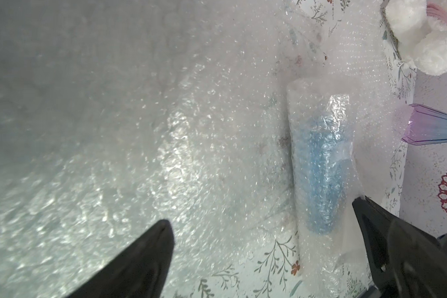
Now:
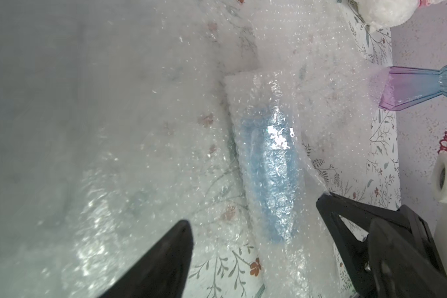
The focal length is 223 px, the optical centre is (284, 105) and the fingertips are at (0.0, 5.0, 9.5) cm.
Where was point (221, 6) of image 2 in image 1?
[306, 42]
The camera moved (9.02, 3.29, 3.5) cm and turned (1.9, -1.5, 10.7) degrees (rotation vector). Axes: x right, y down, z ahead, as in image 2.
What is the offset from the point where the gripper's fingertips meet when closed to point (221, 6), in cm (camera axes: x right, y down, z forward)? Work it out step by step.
Match in image 1: (306, 42)
Lens distortion: small
With the camera's turn undone = (306, 42) rotated by (-1.9, 1.5, -10.7) degrees = (300, 46)
Disparity in x = 300 - 221 = 79 px
Pixels from centre = 300 - 284 = 16 px
Depth = (focal length * move right - pixels from centre * move ahead) / disparity = (223 * 9.02 - 16 * 3.5) / 79 = (2011.46 - 56) / 79 = 1955.46 / 79 = 24.8 cm
Right of the camera ~ -6.9 cm
Down from the camera ~ -10.3 cm
Offset = (right, down, depth) - fingertips = (-6.9, -10.3, 24.8) - (0.0, 5.0, 9.5) = (-6.9, -15.3, 15.3) cm
Would the fingertips close on that exact spot? no
